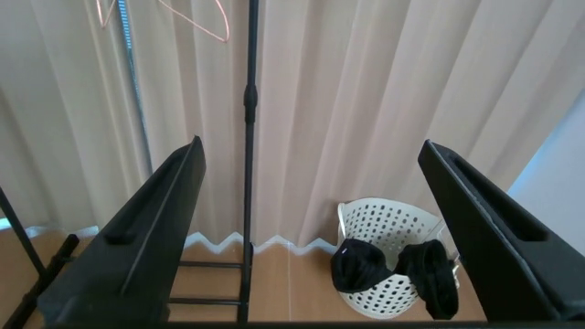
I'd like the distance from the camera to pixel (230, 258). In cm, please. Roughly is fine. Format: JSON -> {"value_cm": 132}
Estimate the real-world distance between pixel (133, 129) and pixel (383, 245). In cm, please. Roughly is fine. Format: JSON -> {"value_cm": 113}
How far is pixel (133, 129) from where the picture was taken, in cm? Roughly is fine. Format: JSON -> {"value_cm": 98}
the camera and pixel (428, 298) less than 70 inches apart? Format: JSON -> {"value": true}
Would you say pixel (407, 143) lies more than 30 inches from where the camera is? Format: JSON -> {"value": true}
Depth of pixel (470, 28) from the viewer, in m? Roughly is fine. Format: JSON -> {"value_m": 0.82}
